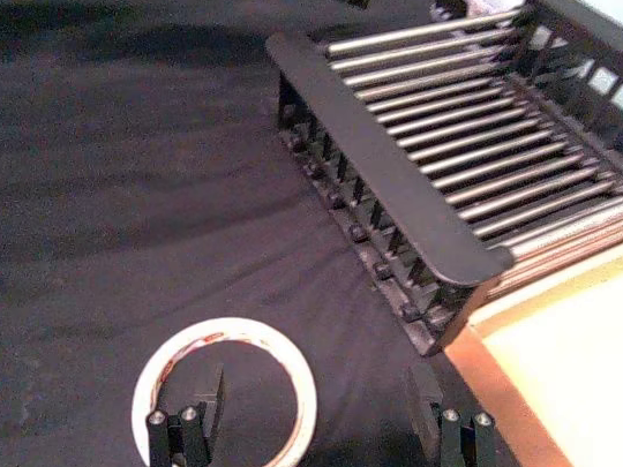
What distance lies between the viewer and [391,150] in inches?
9.39

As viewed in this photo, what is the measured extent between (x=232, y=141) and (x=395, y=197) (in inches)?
7.54

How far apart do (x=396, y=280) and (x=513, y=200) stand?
12.0cm

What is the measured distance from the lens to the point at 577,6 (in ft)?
1.179

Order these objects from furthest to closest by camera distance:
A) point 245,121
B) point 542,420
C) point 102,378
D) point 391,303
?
point 245,121 > point 391,303 > point 102,378 > point 542,420

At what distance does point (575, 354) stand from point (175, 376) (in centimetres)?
22.8

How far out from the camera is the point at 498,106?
0.396 metres

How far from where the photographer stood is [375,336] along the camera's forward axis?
266 millimetres

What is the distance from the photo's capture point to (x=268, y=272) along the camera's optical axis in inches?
11.42

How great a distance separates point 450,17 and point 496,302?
38.1 cm

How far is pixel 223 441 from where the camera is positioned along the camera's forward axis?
22.5cm

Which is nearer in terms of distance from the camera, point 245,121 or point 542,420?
point 542,420

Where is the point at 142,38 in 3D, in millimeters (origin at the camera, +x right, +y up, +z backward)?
(-173, 199, -460)

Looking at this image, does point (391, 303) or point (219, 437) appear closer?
point (219, 437)

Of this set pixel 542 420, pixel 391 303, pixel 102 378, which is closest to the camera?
pixel 542 420

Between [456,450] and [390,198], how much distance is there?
4.42 inches

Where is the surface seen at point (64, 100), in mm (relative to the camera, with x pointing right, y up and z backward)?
(-217, 116, -392)

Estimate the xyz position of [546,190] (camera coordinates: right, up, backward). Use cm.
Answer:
(17.5, 3.2, -34.1)

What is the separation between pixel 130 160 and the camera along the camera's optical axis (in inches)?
13.70

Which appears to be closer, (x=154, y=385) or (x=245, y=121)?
(x=154, y=385)

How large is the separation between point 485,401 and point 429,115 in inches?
9.59

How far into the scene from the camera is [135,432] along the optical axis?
0.222 meters

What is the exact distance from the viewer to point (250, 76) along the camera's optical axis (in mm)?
426
